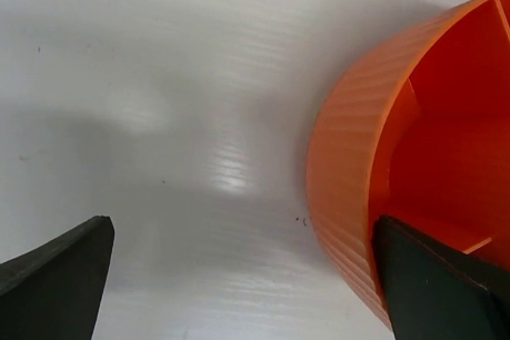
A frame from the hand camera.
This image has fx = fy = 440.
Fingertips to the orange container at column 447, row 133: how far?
94 mm in a straight line.
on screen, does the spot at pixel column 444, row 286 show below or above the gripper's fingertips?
The spot at pixel column 444, row 286 appears below the gripper's fingertips in the camera image.
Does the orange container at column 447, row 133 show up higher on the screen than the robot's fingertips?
Yes.
